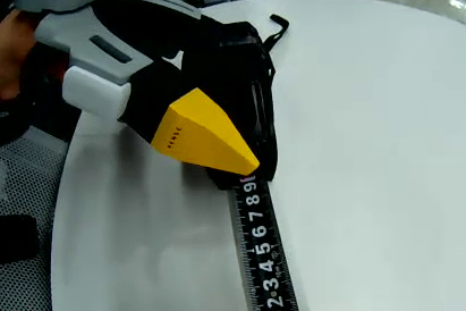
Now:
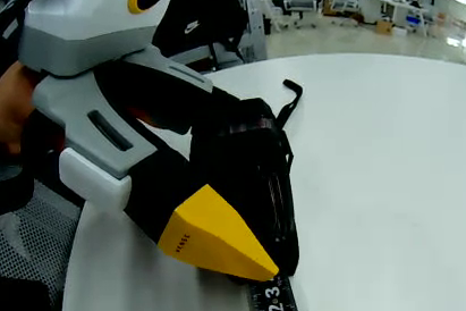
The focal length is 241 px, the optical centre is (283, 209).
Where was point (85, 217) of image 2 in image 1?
[72, 152]
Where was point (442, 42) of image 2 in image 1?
[444, 1]
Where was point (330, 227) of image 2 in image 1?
[309, 144]
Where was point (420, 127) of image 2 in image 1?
[404, 67]
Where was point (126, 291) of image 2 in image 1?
[113, 212]
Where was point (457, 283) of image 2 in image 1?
[431, 208]
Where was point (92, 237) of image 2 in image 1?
[80, 168]
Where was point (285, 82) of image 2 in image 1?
[272, 16]
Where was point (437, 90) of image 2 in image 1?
[426, 38]
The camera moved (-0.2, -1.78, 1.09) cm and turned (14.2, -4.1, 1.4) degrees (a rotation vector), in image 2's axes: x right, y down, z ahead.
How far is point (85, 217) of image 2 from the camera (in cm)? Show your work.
Same point in image 1: (72, 152)
Lens distortion: too large to triangulate
Estimated depth ≈ 19.8 cm
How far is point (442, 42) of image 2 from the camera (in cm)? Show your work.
Same point in image 1: (444, 1)
Lens distortion: too large to triangulate
Estimated depth ≈ 288.2 cm
